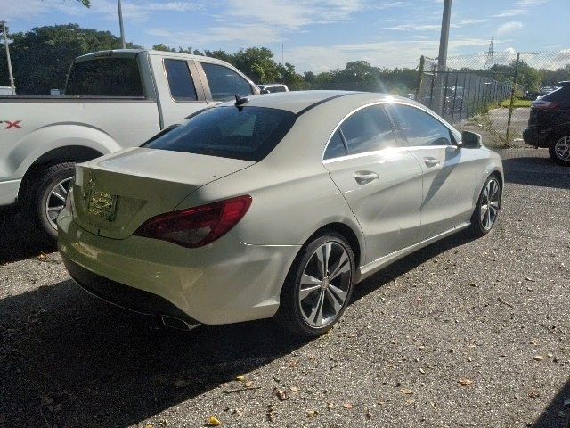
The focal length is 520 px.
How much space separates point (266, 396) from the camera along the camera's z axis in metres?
2.88

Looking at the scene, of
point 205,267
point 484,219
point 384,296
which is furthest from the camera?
point 484,219

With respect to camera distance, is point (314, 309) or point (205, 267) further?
point (314, 309)

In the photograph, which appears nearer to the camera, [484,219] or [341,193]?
[341,193]

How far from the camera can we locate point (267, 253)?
2936mm

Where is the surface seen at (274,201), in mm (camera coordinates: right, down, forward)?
(-59, -74, 2998)

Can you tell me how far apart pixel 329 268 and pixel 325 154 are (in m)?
0.76

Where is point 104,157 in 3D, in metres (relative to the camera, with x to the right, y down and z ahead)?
(-1.23, -0.39, 3.57)

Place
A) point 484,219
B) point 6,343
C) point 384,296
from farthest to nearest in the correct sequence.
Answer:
1. point 484,219
2. point 384,296
3. point 6,343

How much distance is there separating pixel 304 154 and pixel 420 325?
1.48 meters

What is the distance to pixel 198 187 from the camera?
2801 millimetres

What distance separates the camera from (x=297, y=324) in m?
3.27

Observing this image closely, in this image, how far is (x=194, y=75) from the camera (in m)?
6.25

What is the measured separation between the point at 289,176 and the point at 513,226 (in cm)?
413

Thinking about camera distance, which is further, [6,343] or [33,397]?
[6,343]

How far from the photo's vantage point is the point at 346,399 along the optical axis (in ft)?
9.36

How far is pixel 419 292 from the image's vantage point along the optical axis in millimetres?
4270

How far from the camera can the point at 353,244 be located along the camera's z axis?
367cm

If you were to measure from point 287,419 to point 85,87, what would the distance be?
203 inches

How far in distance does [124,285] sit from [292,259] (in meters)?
0.96

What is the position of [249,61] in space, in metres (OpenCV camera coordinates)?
(-4.29, -18.65, 63.97)

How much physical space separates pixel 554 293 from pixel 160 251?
325cm

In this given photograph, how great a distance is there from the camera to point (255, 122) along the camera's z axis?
12.1 ft
